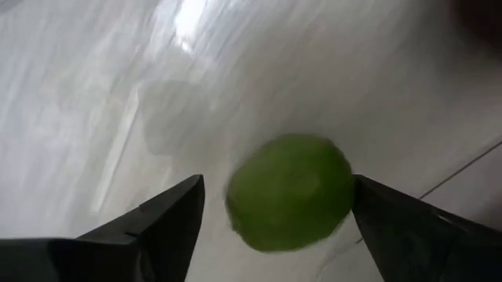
| gripper opening for the round green fruit (cm) | 6 |
| lens-to-round green fruit distance (cm) | 11 |
